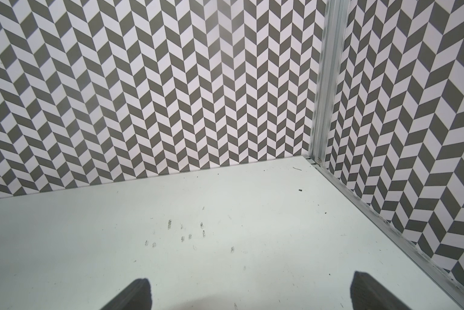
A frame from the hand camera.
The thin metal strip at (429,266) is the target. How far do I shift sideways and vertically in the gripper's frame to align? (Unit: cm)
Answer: The gripper should go 25.8 centimetres to the right and 14.2 centimetres down.
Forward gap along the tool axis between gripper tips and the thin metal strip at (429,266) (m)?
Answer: Looks like 0.128 metres.
